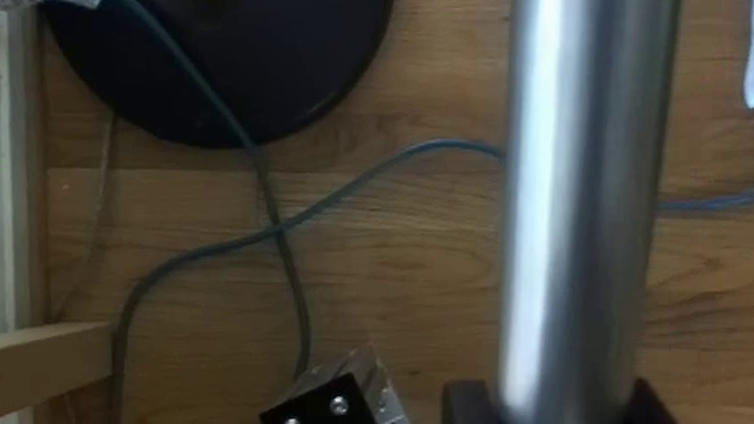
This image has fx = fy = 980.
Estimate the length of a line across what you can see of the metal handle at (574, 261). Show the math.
True size ~ 2.1 cm
Endpoints: (504, 255), (647, 268)
Size in the image = sqrt((647 - 504)**2 + (268 - 255)**2) = 144 px
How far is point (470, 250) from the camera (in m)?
0.978
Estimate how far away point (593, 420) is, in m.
0.147
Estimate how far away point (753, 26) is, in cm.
94.8
